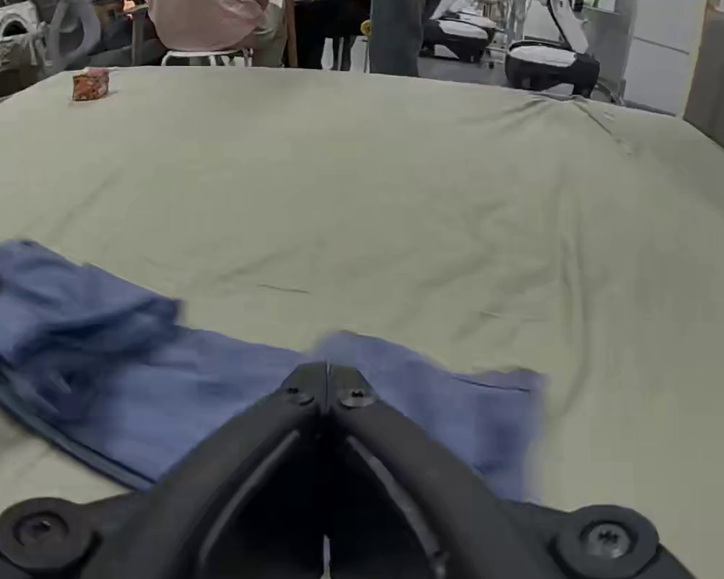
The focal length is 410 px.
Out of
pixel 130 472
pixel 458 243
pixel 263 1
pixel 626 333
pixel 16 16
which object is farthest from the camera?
pixel 16 16

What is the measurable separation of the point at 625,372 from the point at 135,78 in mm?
1182

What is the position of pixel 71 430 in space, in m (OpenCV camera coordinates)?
(-0.184, 0.105, 0.218)

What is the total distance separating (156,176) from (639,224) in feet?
2.175

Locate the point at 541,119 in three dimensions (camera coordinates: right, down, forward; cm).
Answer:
(38.4, -33.5, 75.1)

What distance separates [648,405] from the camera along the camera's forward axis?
27.5 centimetres

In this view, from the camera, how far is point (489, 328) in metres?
0.341

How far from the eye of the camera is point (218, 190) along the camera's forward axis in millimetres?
481

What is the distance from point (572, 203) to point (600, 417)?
0.328 m

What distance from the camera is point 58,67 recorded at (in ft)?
4.114

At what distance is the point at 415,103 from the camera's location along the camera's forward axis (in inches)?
30.31

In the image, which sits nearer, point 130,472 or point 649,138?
point 130,472

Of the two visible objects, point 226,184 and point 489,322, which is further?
point 226,184

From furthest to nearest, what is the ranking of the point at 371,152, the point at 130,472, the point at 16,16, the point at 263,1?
the point at 16,16
the point at 263,1
the point at 371,152
the point at 130,472

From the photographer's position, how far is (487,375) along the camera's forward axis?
0.980 feet

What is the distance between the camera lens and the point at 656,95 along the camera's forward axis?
2.305m

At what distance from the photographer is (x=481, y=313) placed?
1.159 feet

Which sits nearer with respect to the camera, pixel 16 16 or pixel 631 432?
pixel 631 432

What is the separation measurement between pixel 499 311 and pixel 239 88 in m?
0.763

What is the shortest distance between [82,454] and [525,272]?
0.404 m

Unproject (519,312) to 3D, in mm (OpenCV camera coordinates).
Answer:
(141, 25, 355)

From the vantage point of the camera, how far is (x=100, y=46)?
1293 millimetres

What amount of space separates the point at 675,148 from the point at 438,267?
2.353 ft
